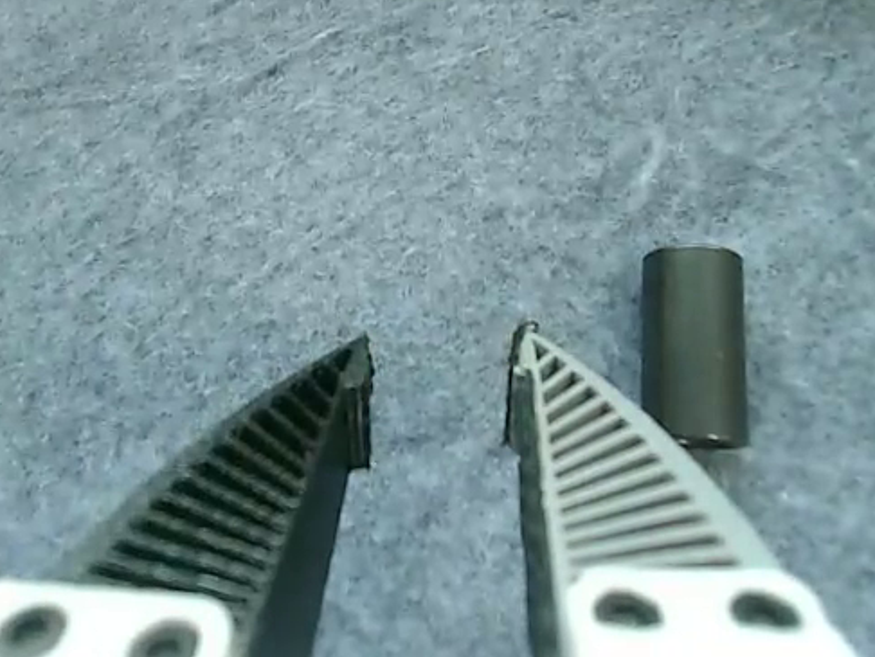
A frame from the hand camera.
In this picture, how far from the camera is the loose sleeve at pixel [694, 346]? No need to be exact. About 5 in
